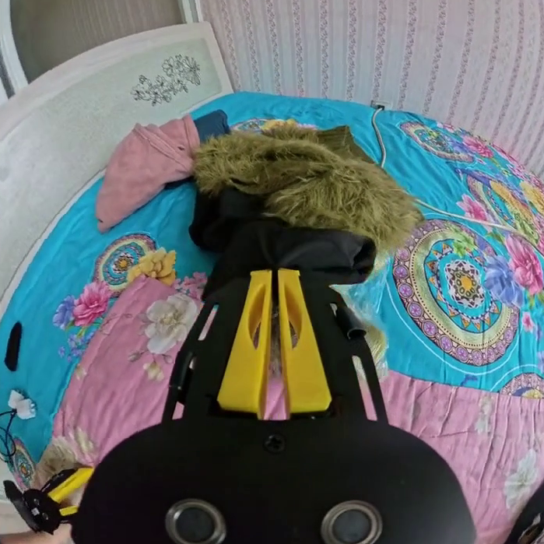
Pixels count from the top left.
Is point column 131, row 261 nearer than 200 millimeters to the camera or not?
No
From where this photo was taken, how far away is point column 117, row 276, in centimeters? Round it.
43 centimeters
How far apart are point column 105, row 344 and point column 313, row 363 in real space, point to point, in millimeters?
445 millimeters
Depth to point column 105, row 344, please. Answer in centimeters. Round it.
34 centimeters
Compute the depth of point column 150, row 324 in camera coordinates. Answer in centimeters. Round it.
35 centimeters
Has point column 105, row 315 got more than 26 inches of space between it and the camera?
No
